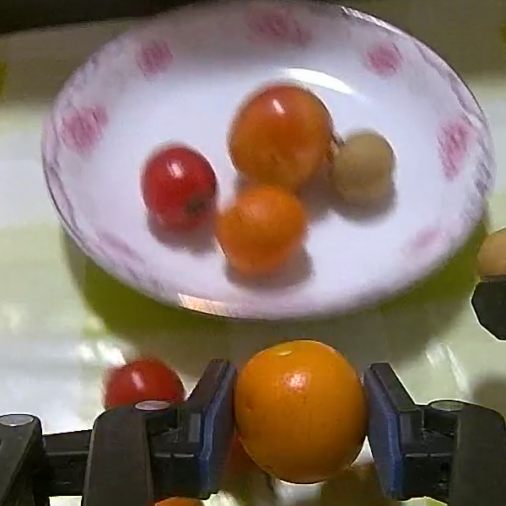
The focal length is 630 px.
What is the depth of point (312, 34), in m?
0.310
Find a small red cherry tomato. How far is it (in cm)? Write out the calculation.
Pixel: (145, 379)
Edge pixels: (104, 385), (180, 378)
Apparent size = sqrt((180 - 104)^2 + (385 - 378)^2) = 76 px
Physical size ≈ 2.5 cm
Distance = focal length * physical size / apparent size = 630 * 2.5 / 76 = 20.7 cm
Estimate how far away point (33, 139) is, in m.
0.285
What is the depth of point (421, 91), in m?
0.288
